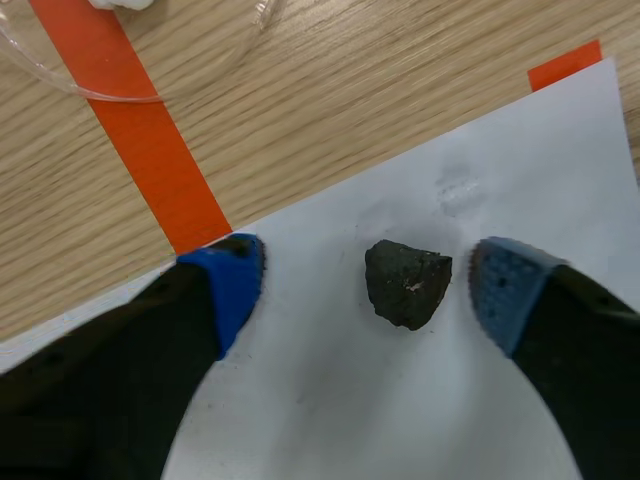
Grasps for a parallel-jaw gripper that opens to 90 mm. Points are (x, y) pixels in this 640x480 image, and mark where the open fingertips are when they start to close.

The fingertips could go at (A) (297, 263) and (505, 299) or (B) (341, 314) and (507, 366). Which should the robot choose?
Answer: A

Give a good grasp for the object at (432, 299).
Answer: [[335, 309], [484, 240]]

